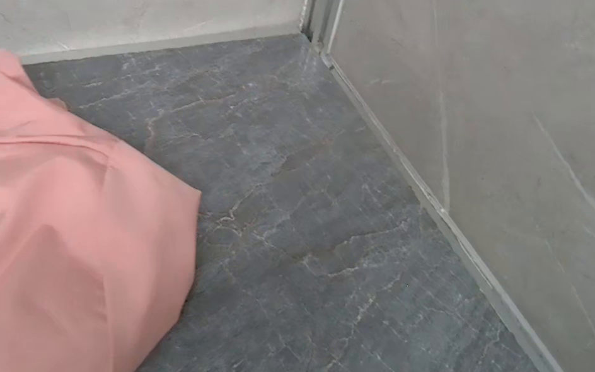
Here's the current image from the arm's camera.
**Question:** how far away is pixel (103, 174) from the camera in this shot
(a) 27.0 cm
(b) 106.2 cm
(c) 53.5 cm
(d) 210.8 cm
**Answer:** a

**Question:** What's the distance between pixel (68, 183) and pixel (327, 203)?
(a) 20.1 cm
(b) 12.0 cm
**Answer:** a

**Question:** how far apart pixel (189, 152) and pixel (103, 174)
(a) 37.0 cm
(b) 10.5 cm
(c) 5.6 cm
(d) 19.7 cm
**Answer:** b

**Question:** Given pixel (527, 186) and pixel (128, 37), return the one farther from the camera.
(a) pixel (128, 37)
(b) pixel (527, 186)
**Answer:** a

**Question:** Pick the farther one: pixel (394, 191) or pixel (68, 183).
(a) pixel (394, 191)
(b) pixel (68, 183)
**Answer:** a

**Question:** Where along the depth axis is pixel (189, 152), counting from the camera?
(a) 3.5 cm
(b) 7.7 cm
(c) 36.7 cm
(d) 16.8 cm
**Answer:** c

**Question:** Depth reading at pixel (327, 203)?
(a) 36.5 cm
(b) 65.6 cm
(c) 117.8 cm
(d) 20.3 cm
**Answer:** a

